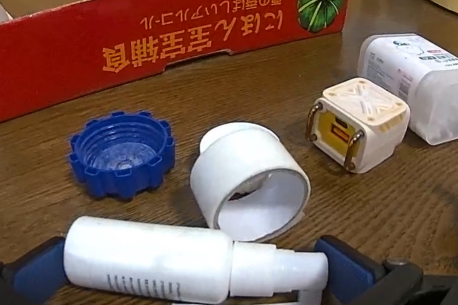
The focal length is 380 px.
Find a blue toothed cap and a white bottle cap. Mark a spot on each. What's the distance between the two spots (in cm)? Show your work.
Blue toothed cap: at (122, 156), depth ~ 19.3 cm
White bottle cap: at (244, 206), depth ~ 17.1 cm
Difference in the image plane ~ 6.3 cm
Depth difference = 19.3 - 17.1 = 2.2 cm
Total distance = sqrt(difference in the image plane**2 + depth difference**2) = sqrt(6.3**2 + 2.2**2) = 6.7 cm
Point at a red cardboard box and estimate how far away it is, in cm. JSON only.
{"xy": [59, 31], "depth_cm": 22.8}
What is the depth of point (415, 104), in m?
0.200
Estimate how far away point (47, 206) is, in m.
0.186
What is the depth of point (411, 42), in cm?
23.1
